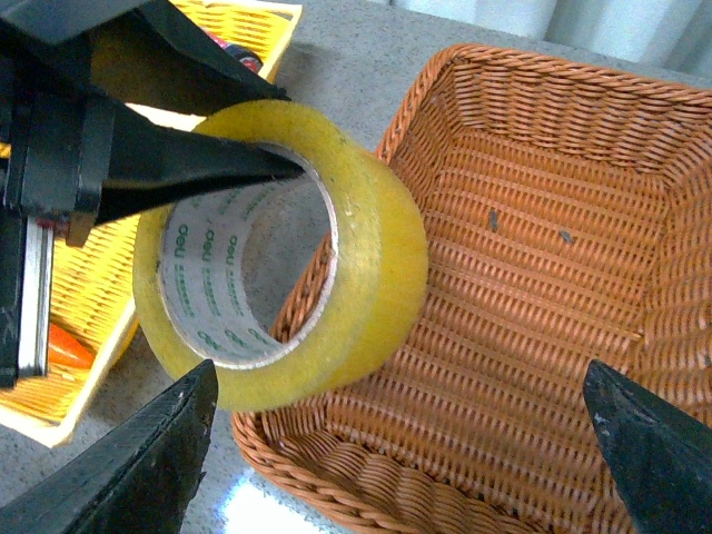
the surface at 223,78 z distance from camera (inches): 6.2
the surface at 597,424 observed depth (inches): 3.8
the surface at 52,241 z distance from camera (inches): 4.8
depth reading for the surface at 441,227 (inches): 13.3
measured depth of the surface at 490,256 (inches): 12.7
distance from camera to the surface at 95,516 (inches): 2.3
